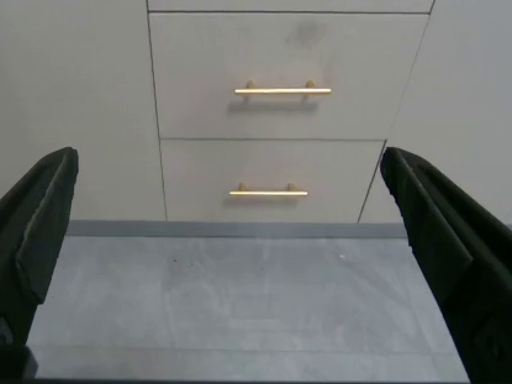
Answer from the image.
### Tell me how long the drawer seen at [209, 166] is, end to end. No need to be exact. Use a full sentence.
At its longest, the drawer seen at [209, 166] measures roughly 0.40 m.

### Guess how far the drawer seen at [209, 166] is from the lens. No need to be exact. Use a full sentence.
From the viewpoint of this photo, the drawer seen at [209, 166] is 0.78 m away.

